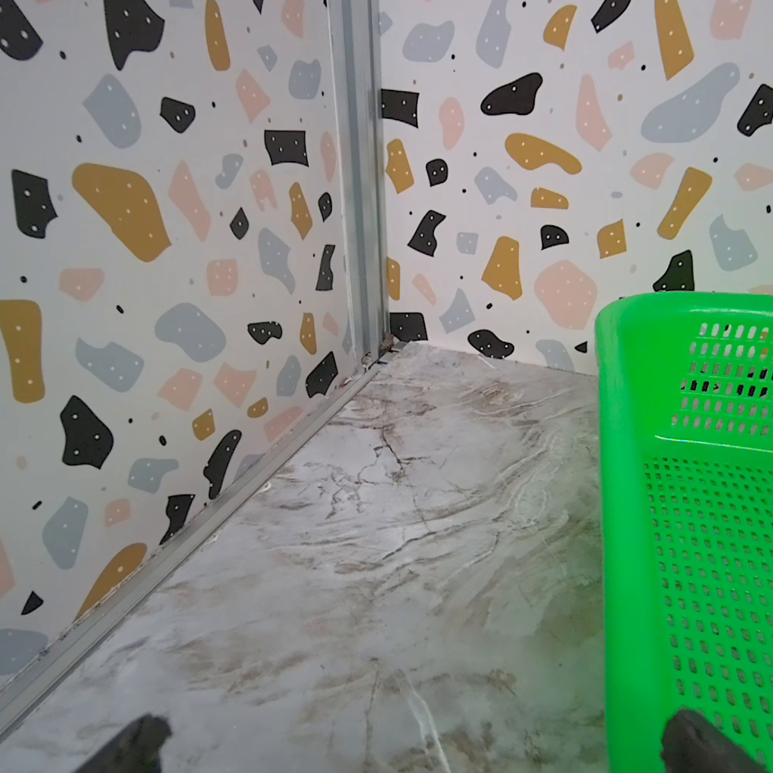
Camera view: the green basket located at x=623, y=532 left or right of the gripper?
right

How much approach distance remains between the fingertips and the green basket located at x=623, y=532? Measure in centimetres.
7.0

